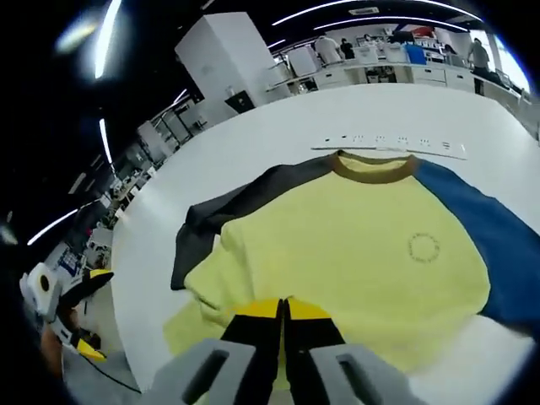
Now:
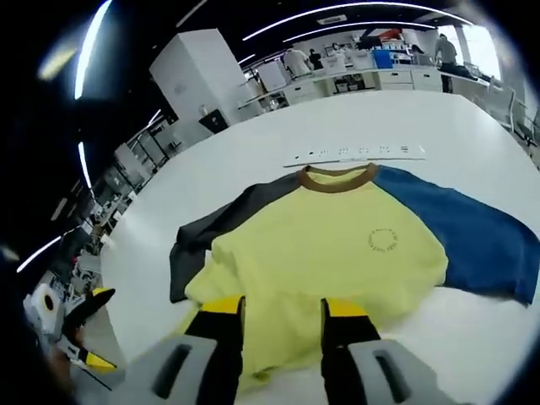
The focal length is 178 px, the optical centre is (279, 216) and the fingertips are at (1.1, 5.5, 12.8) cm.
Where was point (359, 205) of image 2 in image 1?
[397, 202]
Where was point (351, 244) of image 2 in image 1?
[387, 248]
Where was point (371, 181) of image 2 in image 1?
[412, 176]
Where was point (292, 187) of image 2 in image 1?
[321, 172]
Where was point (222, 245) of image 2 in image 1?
[233, 231]
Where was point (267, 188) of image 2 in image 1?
[292, 170]
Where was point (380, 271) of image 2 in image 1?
[417, 286]
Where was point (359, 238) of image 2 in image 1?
[395, 242]
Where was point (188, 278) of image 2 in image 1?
[192, 264]
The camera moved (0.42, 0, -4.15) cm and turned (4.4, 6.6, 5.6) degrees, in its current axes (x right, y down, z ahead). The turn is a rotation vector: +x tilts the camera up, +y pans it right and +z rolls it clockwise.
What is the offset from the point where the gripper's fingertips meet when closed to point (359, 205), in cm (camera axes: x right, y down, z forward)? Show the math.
Same point in image 1: (397, 202)
Lens distortion: too large to triangulate
Estimated depth ≈ 22.7 cm
Right of the camera ≈ 10.9 cm
Down from the camera ≈ -1.5 cm
From the fingertips = (right, down, depth) − fingertips = (10.9, -1.5, 22.7) − (1.1, 5.5, 12.8) = (9.8, -7.0, 9.9) cm
Would the fingertips close on that exact spot? no
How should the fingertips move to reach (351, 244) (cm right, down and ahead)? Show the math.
Same point in image 1: (387, 248)
Lens distortion: too large to triangulate
Estimated depth ≈ 19.5 cm
Right of the camera ≈ 8.4 cm
Down from the camera ≈ 3.3 cm
From the fingertips = (right, down, depth) − fingertips = (8.4, 3.3, 19.5) − (1.1, 5.5, 12.8) = (7.3, -2.2, 6.7) cm
Would the fingertips close on that exact spot? no
